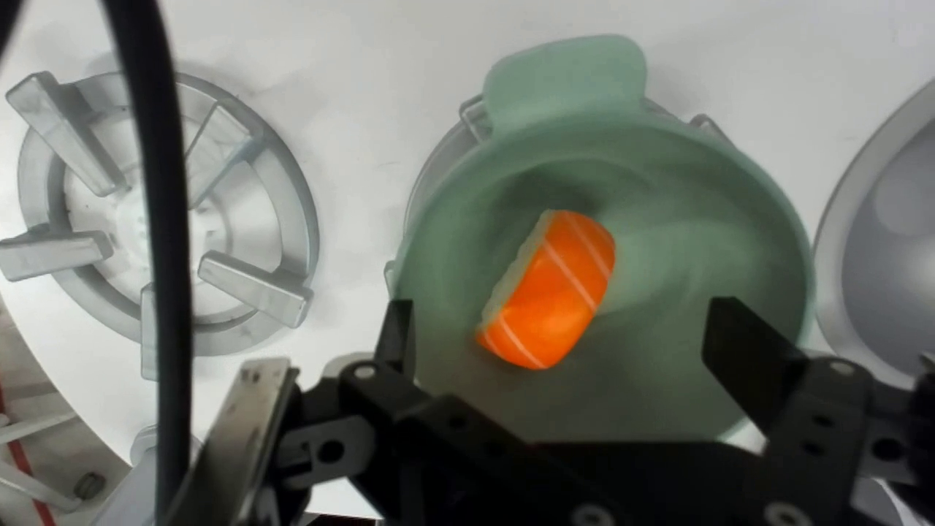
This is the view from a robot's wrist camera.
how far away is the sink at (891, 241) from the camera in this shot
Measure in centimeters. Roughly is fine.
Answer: Estimated at 22 cm.
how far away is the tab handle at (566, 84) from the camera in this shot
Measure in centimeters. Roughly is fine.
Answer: Estimated at 12 cm.
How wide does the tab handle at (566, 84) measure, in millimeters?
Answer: About 16 mm, judging by the image.
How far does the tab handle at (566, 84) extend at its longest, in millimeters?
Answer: About 38 mm.
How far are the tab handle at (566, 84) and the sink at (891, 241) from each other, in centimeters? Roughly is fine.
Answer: Straight line: 18 cm.
